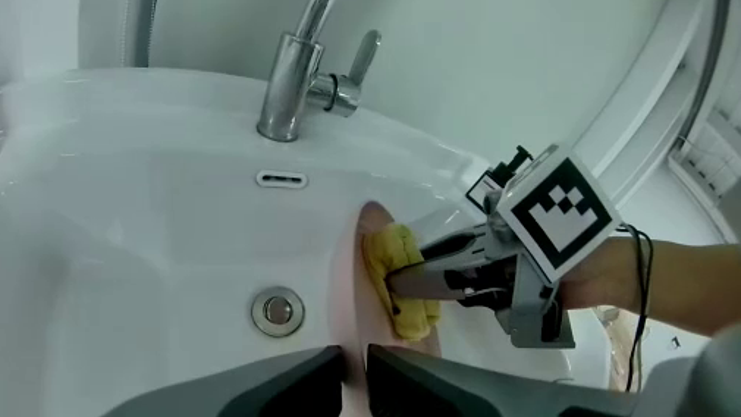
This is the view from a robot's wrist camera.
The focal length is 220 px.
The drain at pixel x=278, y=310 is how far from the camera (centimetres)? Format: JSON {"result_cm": 25.1}
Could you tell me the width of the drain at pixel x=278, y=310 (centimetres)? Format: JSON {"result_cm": 6.1}
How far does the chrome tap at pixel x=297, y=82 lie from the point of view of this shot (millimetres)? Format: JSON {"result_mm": 187}
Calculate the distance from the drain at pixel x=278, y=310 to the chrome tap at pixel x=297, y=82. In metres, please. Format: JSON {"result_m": 0.249}
